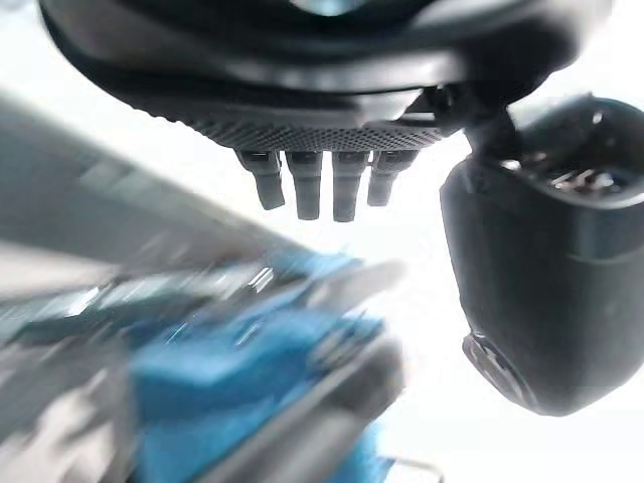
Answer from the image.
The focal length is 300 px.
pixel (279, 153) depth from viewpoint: 11.7 cm
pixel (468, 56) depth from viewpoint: 4.4 cm
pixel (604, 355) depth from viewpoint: 7.0 cm
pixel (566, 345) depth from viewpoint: 7.3 cm
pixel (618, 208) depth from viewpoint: 5.1 cm
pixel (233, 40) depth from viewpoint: 4.1 cm
